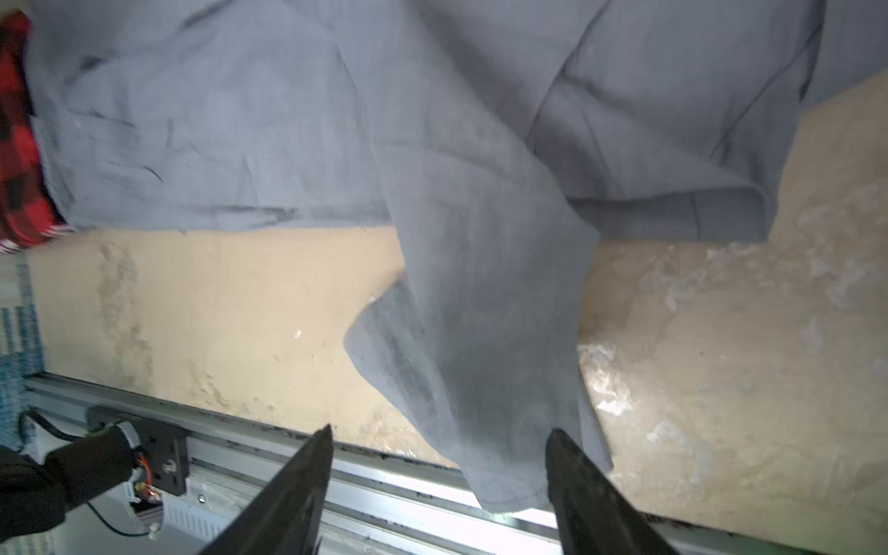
Q1. What's the offset between my fingertips and the grey cloth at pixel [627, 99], per axis of my own frame, in millimeters? Answer in JSON. Use signs: + is right and up and forward.
A1. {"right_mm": 92, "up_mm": 90, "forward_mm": 105}

